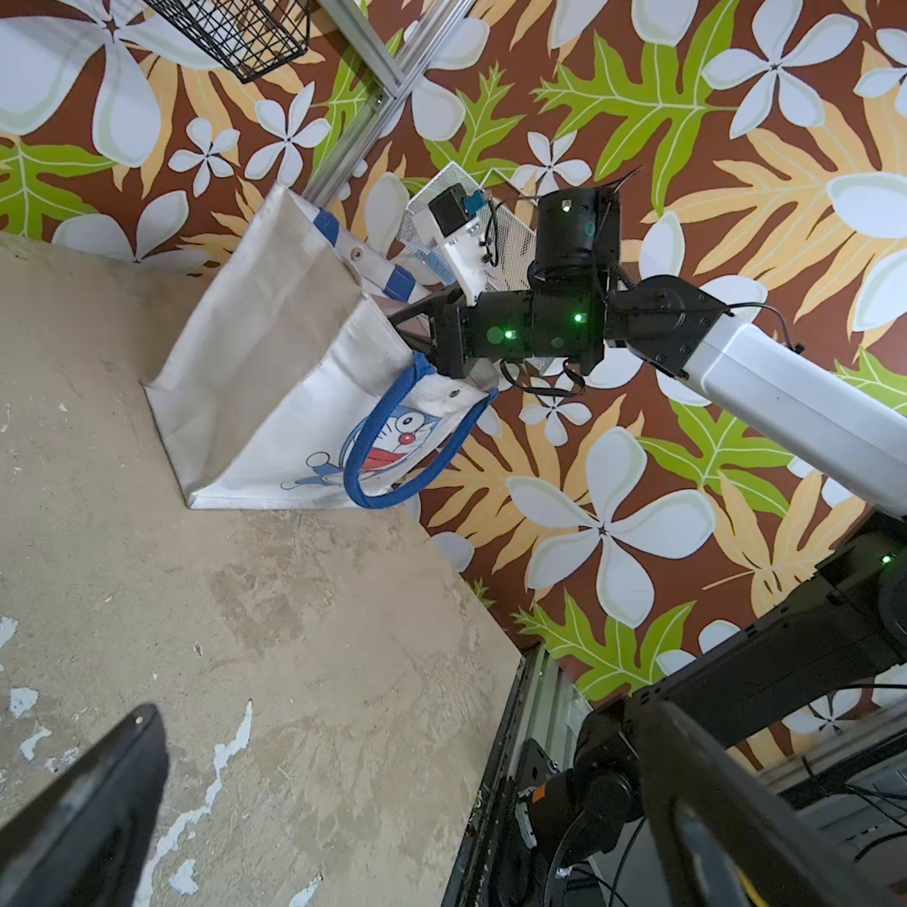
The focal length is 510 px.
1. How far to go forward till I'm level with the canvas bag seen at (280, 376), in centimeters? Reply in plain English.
For the fingertips to be even with the canvas bag seen at (280, 376), the arm must advance 35 cm.
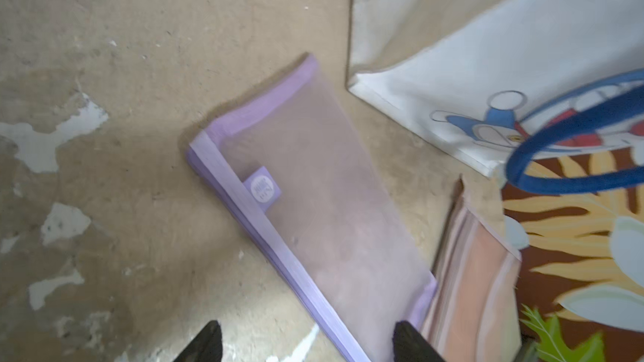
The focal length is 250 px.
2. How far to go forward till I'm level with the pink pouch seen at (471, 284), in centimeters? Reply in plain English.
For the fingertips to be even with the pink pouch seen at (471, 284), the arm must advance 14 cm.
